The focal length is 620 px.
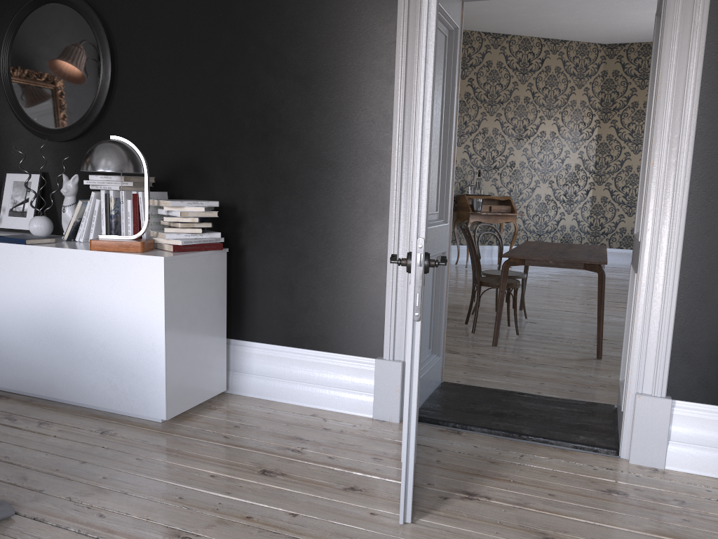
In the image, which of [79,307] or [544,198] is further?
[544,198]

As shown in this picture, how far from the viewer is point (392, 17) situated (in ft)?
10.3

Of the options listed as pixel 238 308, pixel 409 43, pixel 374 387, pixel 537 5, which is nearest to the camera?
pixel 409 43

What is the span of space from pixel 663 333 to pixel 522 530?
117 centimetres

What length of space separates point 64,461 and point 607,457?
2.53m

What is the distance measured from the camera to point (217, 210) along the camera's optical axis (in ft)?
12.0

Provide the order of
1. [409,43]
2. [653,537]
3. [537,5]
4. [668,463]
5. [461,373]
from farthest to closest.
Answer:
[537,5], [461,373], [409,43], [668,463], [653,537]

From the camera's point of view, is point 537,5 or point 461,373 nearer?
point 461,373

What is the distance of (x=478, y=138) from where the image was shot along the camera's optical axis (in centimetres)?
1065

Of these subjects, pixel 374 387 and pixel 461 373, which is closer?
pixel 374 387

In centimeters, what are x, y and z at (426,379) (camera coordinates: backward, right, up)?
(-366, 40, -57)

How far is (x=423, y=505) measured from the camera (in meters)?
2.49

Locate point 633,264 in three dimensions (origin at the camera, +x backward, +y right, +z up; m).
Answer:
(-3.31, 1.46, 0.09)

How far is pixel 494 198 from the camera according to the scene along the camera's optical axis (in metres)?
10.3

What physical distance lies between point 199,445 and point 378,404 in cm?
97

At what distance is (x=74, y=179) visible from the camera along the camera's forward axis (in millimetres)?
3650

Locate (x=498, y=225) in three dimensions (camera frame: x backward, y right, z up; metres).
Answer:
(-10.98, 2.46, 0.99)

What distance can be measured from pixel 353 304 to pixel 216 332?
0.80 meters

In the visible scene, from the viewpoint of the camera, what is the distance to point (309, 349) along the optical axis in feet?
11.7

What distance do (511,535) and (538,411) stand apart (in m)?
1.33

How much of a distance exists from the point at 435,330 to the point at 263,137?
1.56 m

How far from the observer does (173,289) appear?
3.14 meters

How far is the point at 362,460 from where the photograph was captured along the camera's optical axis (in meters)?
2.89
